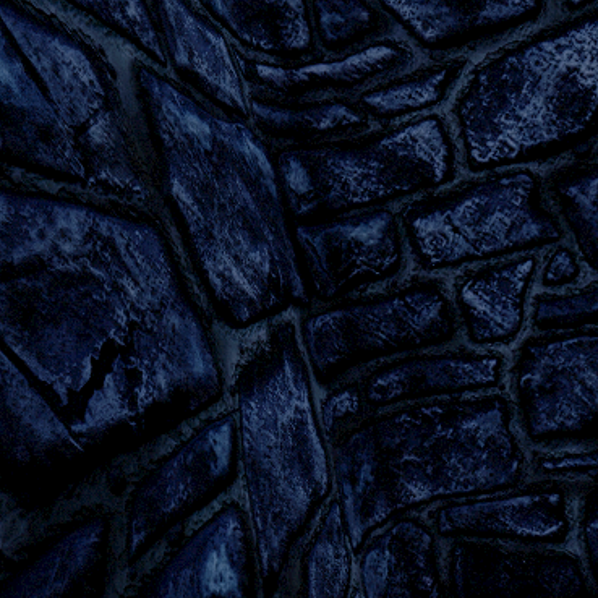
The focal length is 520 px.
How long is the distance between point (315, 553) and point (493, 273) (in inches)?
65.3

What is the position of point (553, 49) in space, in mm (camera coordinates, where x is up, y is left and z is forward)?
(1229, -1263, 2539)

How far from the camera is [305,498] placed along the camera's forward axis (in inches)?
77.6

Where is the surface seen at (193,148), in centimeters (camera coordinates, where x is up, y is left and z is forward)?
(50, 35, 179)

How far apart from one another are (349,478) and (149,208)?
174cm

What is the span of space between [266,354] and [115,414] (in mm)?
879

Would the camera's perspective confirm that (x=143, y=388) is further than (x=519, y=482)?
No

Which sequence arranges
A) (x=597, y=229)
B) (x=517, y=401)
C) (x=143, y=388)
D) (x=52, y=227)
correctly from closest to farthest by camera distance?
(x=52, y=227)
(x=143, y=388)
(x=597, y=229)
(x=517, y=401)

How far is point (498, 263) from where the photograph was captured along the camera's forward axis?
268 centimetres

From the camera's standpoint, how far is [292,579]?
5.58 feet

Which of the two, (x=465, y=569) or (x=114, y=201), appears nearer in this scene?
(x=114, y=201)

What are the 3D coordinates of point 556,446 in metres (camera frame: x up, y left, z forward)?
(-0.80, -1.39, 2.66)

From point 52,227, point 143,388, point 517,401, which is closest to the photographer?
point 52,227

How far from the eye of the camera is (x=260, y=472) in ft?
5.47

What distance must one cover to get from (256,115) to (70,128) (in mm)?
1438

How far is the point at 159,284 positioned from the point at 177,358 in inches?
7.9

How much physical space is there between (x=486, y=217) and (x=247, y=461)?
183 cm

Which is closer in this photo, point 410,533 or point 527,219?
point 527,219

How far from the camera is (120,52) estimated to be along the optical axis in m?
1.50

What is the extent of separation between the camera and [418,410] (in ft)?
9.35

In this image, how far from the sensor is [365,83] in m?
2.82

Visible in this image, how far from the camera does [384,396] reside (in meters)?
2.83

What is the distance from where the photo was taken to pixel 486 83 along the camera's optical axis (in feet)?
8.67
